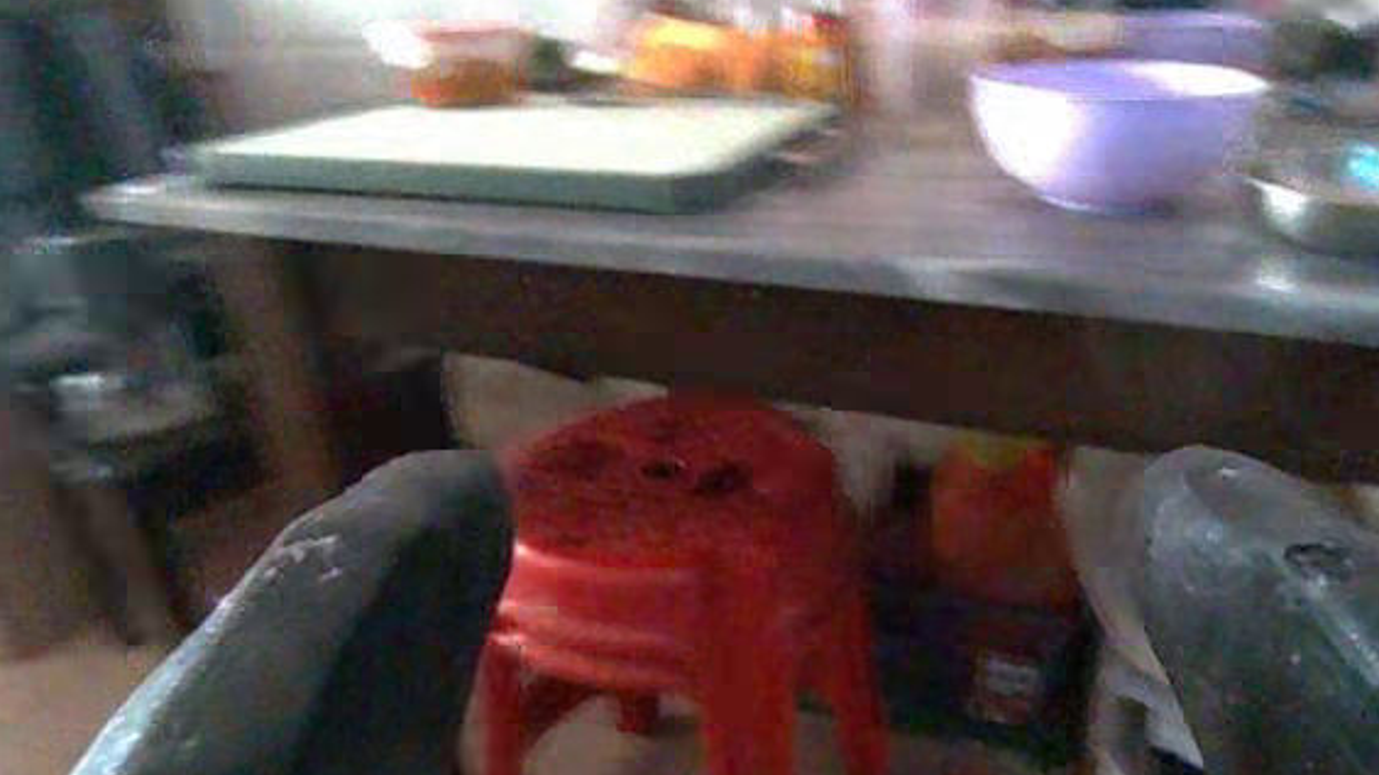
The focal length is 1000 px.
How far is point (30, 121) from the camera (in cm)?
100.4
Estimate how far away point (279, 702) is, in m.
0.060
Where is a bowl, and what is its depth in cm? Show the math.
Location: (1103, 133)
Edges: (981, 135), (1243, 135)
Size in the image = 1243 - 981 = 262 px
Physical size ≈ 12.8 cm
Depth = focal length · physical size / size in the image = 1000 · 12.8 / 262 = 48.9 cm
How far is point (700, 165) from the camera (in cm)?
53.3
